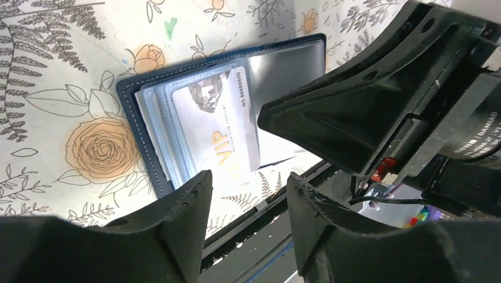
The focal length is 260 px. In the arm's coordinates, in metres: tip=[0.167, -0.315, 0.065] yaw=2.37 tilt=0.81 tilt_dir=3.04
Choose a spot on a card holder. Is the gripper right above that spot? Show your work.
Card holder: at (282, 65)
Where the gripper would land: (212, 153)
Error right in the image ≈ 0.059 m
Error up in the image ≈ 0.056 m
Image right, in the arm's axes = (cos(yaw), sin(yaw)) = (cos(2.37), sin(2.37)) = (-0.717, 0.697)
Image up, in the arm's axes = (-sin(yaw), cos(yaw)) = (-0.697, -0.717)
Move = error right × image right + error up × image up = 0.059 × (-0.717, 0.697) + 0.056 × (-0.697, -0.717) = (-0.081, 0.001) m
Goal = tip + move = (0.167, -0.315) + (-0.081, 0.001) = (0.086, -0.314) m
Distance to move = √((-0.081)² + 0.001²) = 0.081 m
Lined up (within 0.02 m)? 0.081 ≥ 0.02, so no
